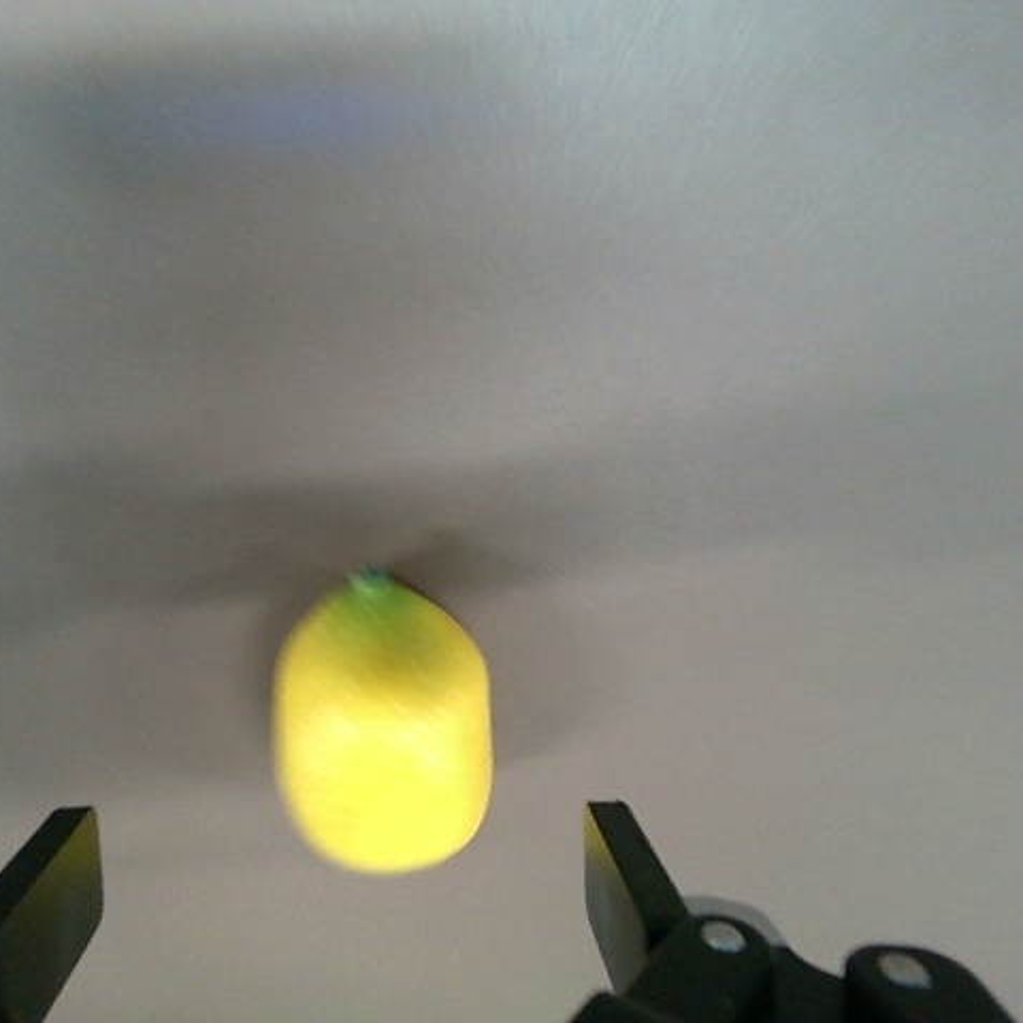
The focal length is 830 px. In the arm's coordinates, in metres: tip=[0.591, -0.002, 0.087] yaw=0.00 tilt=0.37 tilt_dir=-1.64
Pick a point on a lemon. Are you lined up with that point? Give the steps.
Lemon: at (382, 680)
Going straight down, the gripper lands at: (361, 645)
Gap right in the picture ≈ 0.005 m
Gap up in the picture ≈ -0.005 m
Picture right, in the arm's axes = (cos(yaw), sin(yaw)) = (cos(0.00), sin(0.00)) = (1.000, 0.000)
Picture up, in the arm's axes = (-sin(yaw), cos(yaw)) = (0.000, 1.000)
Move = gap right × picture right + gap up × picture up = 0.005 × (1.000, 0.000) + (-0.005) × (0.000, 1.000) = (0.005, -0.005) m
Goal = tip + move = (0.591, -0.002) + (0.005, -0.005) = (0.596, -0.007) m
Distance to move = √(0.005² + (-0.005)²) = 0.007 m
Lined up (within 0.02 m)? 0.007 < 0.02, so yes
